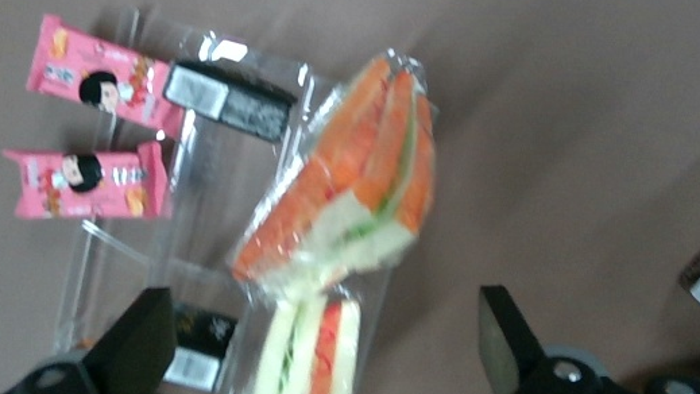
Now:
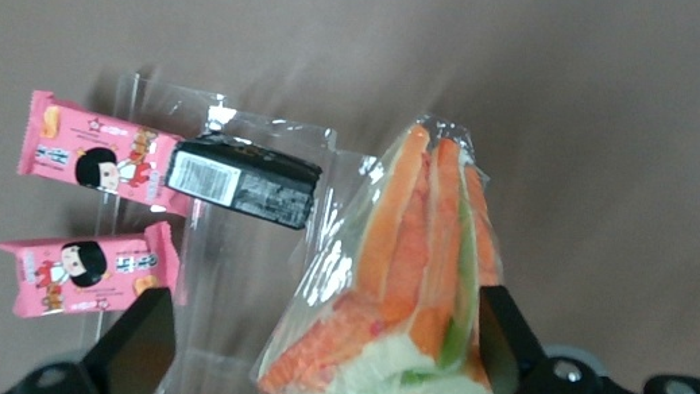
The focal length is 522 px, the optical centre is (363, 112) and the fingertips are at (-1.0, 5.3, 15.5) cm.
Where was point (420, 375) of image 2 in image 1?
[361, 230]
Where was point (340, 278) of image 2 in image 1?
[304, 159]
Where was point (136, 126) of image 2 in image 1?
[136, 53]
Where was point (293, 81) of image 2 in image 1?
[279, 27]
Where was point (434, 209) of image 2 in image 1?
[386, 117]
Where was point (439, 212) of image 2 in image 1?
[389, 119]
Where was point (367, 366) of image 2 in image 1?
[321, 227]
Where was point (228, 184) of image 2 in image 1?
[217, 99]
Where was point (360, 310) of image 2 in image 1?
[318, 175]
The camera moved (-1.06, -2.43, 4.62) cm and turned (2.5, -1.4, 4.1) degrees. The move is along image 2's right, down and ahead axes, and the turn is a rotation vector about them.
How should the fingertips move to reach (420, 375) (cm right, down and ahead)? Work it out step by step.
Same point in image 1: (361, 230)
Lens distortion: small
Corrected for the turn = (361, 230) rotated by (-2.5, 1.4, -4.1) degrees = (383, 254)
Disparity in y = 254 - 375 = -121 px
Pixels from centre = 254 - 112 = 142 px
Depth = (focal length * move down - pixels from centre * move ahead) / disparity = (522 * (-2.43) - 142 * 4.62) / (-121) = (-1268.46 - 656.04) / (-121) = -1924.5 / (-121) = 15.9 cm
Right of the camera = (x - centre x) * depth / focal length = (420 - 363) * 15.9 / 522 = 1.7 cm
Down from the camera = (y - centre y) * depth / focal length = (375 - 112) * 15.9 / 522 = 8.0 cm
Offset = (right, down, depth) - fingertips = (1.7, 8.0, 15.9) - (-1.0, 5.3, 15.5) = (2.7, 2.7, 0.4) cm
Is that point where the fingertips would close? no
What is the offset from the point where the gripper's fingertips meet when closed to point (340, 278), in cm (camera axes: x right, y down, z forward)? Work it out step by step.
Same point in image 1: (304, 159)
Lens distortion: small
Corrected for the turn = (304, 159) rotated by (-2.5, 1.4, -4.1) degrees = (321, 186)
Disparity in y = 186 - 278 = -92 px
Pixels from centre = 186 - 112 = 74 px
Depth = (focal length * move down - pixels from centre * move ahead) / disparity = (522 * (-2.43) - 74 * 4.62) / (-92) = (-1268.46 - 341.88) / (-92) = -1610.34 / (-92) = 17.5 cm
Right of the camera = (x - centre x) * depth / focal length = (340 - 363) * 17.5 / 522 = -0.8 cm
Down from the camera = (y - centre y) * depth / focal length = (278 - 112) * 17.5 / 522 = 5.6 cm
Offset = (right, down, depth) - fingertips = (-0.8, 5.6, 17.5) - (-1.0, 5.3, 15.5) = (0.2, 0.3, 2.0) cm
Is that point where the fingertips would close? no
